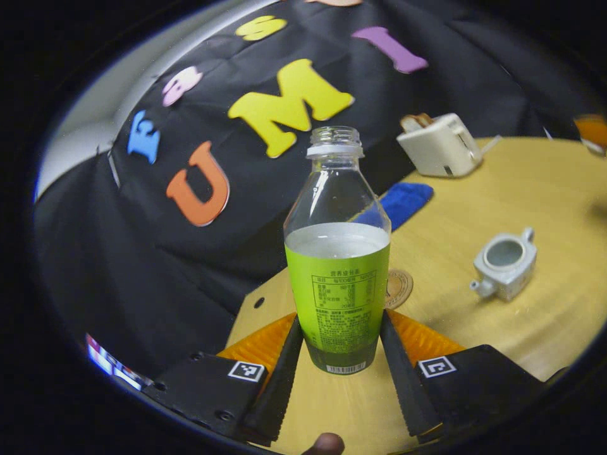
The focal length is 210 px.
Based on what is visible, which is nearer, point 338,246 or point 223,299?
point 338,246

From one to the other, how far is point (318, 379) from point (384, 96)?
2.633 feet

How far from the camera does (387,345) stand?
9.3 centimetres

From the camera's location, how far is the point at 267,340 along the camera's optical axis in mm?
101

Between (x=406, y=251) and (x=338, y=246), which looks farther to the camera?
(x=406, y=251)

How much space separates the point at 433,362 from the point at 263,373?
74 mm

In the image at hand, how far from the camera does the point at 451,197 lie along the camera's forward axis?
0.34 meters

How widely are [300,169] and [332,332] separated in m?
0.58

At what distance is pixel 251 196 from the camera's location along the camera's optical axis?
0.66 m

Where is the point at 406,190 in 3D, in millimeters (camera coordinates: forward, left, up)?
(474, -267, 114)

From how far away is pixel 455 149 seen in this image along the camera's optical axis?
314 millimetres

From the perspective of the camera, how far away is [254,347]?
9.3 centimetres

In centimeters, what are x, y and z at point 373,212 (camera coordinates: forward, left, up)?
(9.0, -3.2, 0.8)

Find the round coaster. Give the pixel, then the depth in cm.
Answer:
(399,287), 25.6 cm

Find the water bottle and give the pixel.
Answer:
[337, 253]

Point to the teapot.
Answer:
(505,262)

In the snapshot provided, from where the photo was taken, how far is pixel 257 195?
661 millimetres

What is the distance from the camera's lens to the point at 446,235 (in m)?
0.27

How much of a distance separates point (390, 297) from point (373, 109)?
599 millimetres
